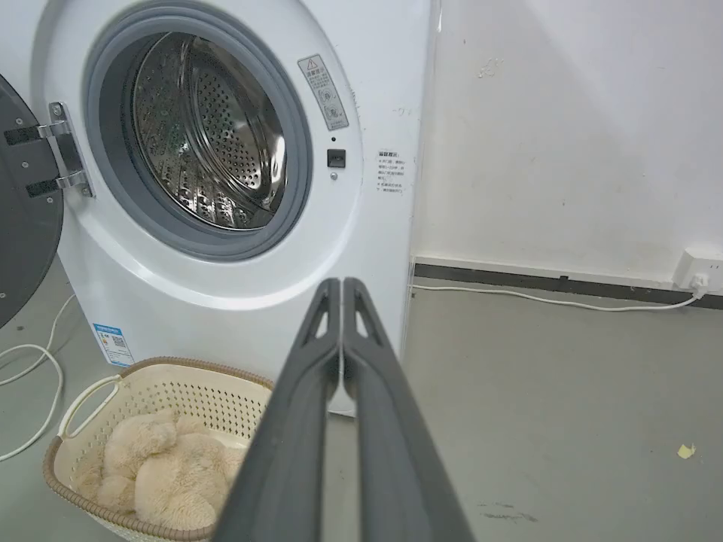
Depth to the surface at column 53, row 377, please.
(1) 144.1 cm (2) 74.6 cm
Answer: 2
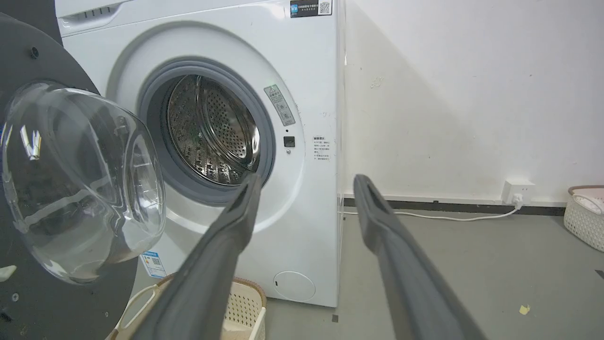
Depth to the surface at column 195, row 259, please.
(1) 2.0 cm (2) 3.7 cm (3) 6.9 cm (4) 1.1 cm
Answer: 3
